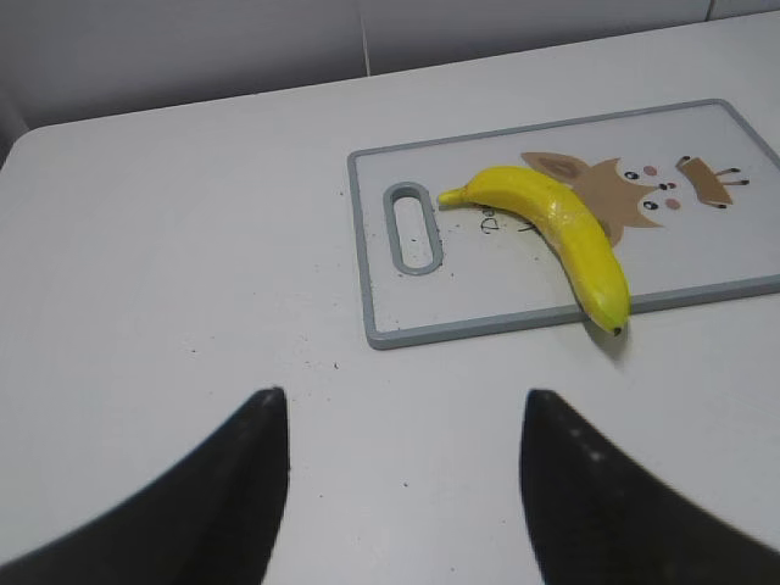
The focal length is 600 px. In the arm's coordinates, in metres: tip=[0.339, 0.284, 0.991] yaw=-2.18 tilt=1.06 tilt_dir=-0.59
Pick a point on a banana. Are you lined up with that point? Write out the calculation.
Banana: pixel (561, 239)
Where the gripper would land, going straight down: below the image
Gap right in the image ≈ 0.113 m
Gap up in the image ≈ 0.256 m
Image right, in the arm's axes = (cos(yaw), sin(yaw)) = (cos(-2.18), sin(-2.18)) = (-0.572, -0.820)
Image up, in the arm's axes = (-sin(yaw), cos(yaw)) = (0.820, -0.572)
Move = gap right · image right + gap up · image up = 0.113 · (-0.572, -0.820) + 0.256 · (0.820, -0.572) = (0.145, -0.239) m
Goal = tip + move = (0.339, 0.284) + (0.145, -0.239) = (0.484, 0.045) m
Distance to move = √(0.145² + (-0.239)²) = 0.280 m
Lined up (within 0.02 m)? 0.280 ≥ 0.02, so no
